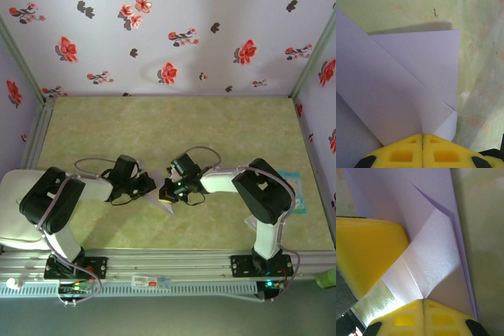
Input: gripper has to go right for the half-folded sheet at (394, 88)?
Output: No
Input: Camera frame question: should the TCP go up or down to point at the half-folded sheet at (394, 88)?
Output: Up
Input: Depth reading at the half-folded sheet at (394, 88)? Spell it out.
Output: Three inches
